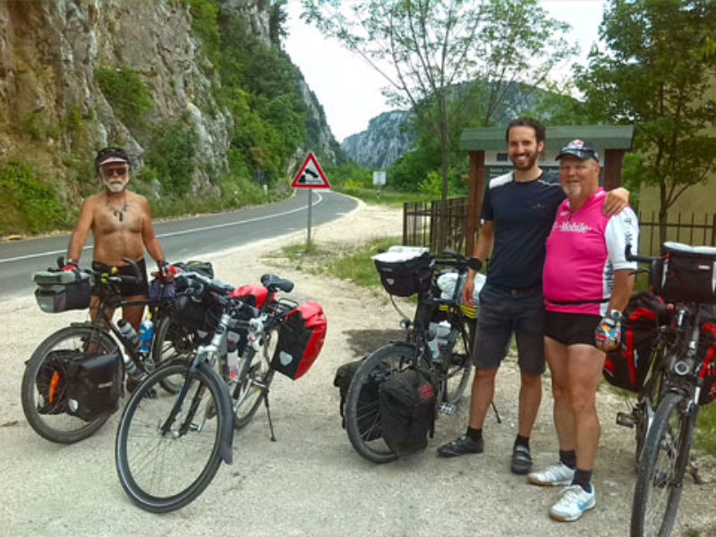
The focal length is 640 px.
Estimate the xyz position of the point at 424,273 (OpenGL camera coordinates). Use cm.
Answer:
(42, -3, -406)

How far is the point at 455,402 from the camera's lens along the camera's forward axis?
488cm

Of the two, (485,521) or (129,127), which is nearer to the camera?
(485,521)

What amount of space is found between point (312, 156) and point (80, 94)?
40.4 feet

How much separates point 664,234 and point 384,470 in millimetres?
9014

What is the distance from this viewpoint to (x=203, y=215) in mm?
28109

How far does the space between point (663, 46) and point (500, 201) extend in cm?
902

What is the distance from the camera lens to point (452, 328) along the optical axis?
438 cm

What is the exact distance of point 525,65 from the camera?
16672mm

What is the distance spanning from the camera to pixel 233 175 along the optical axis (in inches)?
1585

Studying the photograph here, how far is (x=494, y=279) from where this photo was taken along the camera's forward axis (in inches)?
155

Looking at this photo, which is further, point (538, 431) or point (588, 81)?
point (588, 81)

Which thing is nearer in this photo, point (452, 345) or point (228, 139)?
point (452, 345)

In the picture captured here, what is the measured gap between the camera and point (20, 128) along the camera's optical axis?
19438 millimetres

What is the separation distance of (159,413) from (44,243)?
13935mm

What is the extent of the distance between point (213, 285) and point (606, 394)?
3.59 meters

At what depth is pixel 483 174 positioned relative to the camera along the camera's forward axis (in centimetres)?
1044

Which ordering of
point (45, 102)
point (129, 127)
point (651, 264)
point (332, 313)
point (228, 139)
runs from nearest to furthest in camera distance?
point (651, 264)
point (332, 313)
point (45, 102)
point (129, 127)
point (228, 139)

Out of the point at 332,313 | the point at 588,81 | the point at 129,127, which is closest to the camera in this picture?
the point at 332,313

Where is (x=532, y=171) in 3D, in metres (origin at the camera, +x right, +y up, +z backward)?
(1.03, 0.57, -3.78)

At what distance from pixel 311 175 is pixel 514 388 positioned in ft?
30.9

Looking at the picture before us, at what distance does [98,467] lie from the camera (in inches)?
149

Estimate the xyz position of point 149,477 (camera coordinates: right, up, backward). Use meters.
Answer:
(-1.14, -1.15, -3.53)
